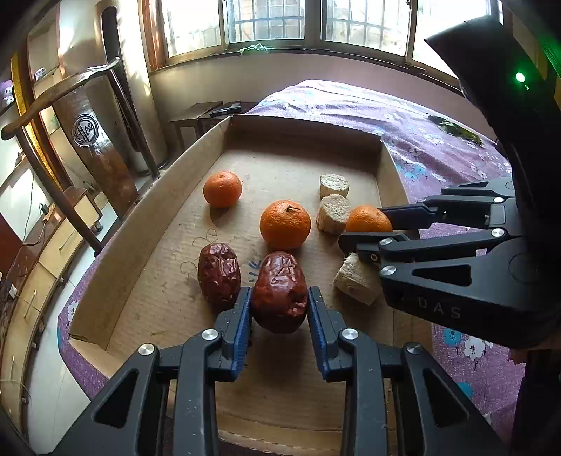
The z-distance from the camera to point x=263, y=326 is 104 mm.
The distance between the lens and point x=114, y=240 is 116 mm.
The camera sees point x=147, y=237 at a depth of 149 mm.
When point x=433, y=147 and point x=322, y=68 are compared by distance to the camera, the closer is point x=433, y=147.
The distance between the lens and point x=276, y=280 is 108 mm.
The estimated depth of point x=218, y=213 from the camera is 183 mm.
